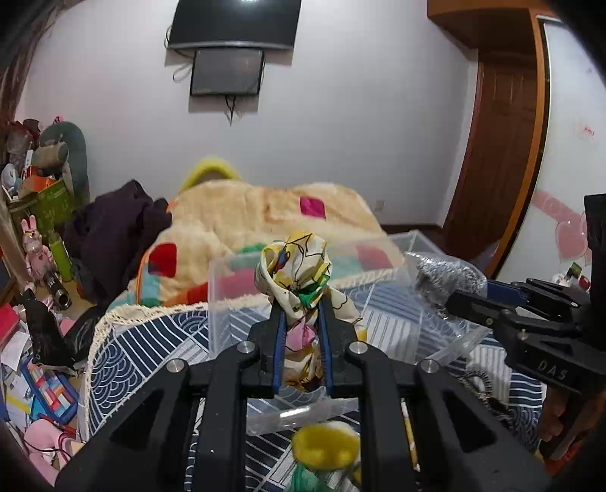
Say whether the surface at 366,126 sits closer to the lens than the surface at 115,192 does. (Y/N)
N

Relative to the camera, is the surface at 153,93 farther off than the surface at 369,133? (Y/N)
N

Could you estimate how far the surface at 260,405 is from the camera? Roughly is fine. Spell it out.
sixteen centimetres

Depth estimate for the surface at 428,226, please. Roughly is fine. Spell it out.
two hundred seventeen centimetres

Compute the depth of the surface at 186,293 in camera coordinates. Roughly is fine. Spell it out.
thirty-six centimetres

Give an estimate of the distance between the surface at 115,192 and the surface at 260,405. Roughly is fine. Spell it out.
seventy-one centimetres

